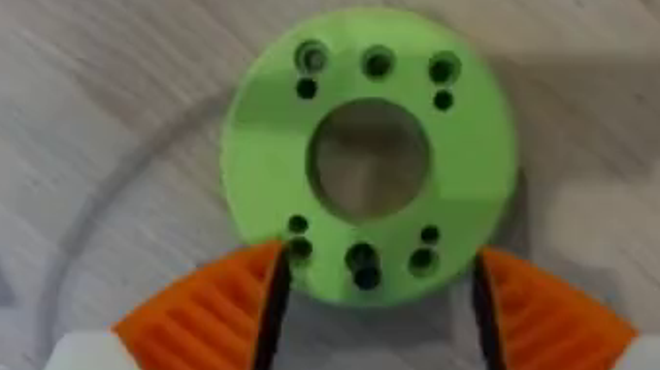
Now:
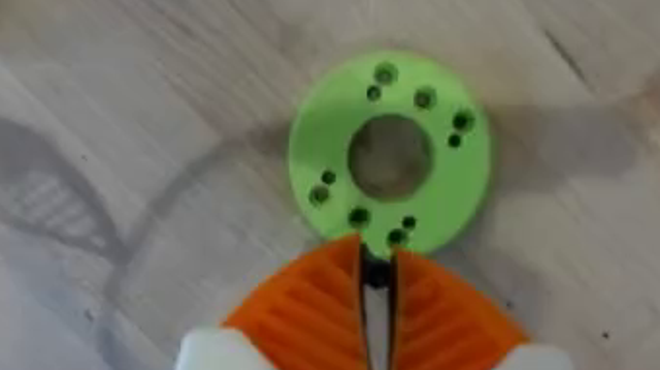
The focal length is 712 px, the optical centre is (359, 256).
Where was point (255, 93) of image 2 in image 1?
[164, 58]
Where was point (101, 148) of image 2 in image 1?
out of view
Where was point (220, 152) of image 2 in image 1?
[125, 145]
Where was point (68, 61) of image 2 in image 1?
out of view
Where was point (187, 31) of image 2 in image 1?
out of view
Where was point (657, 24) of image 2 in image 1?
out of view
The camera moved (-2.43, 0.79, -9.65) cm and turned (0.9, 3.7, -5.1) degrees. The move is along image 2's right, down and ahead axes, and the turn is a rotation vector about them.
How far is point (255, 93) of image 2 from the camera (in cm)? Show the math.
Match in image 1: (164, 58)
Lens distortion: small
With the camera's turn undone = (164, 58) rotated by (-0.9, -3.7, 5.1) degrees = (133, 47)
Shift in x = 133 - 255 = -122 px
Pixels from centre = 133 - 359 = -226 px
Depth = (focal length * move right - pixels from centre * move ahead) / shift = (712 * (-2.43) - (-226) * (-9.65)) / (-122) = (-1730.16 - 2180.9) / (-122) = -3911.06 / (-122) = 32.1 cm
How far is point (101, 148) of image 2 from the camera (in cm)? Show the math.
Match in image 1: out of view, so can't triangulate
Estimated depth: about 32.1 cm
